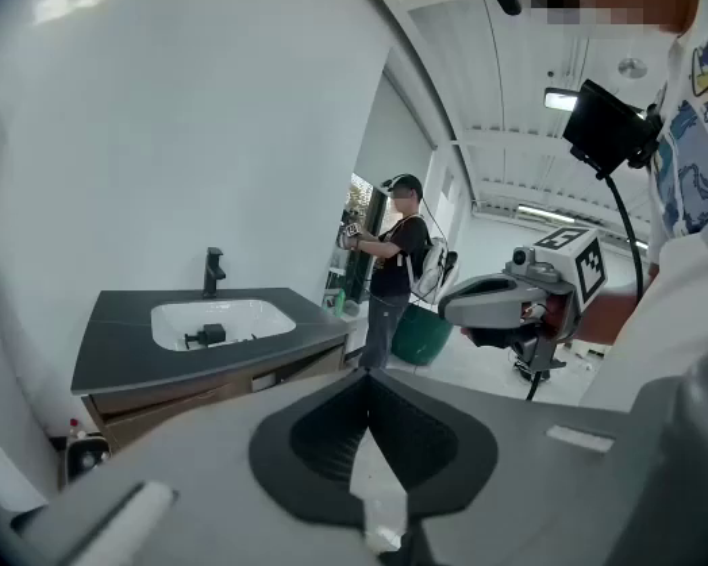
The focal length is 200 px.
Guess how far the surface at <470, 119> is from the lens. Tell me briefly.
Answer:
Depth: 191.2 cm.
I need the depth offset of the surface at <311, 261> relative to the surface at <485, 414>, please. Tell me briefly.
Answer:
By about 103.2 cm.
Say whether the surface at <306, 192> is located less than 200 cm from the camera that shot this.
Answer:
yes
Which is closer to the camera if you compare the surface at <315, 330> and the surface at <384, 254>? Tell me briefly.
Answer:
The surface at <315, 330>, it seems.
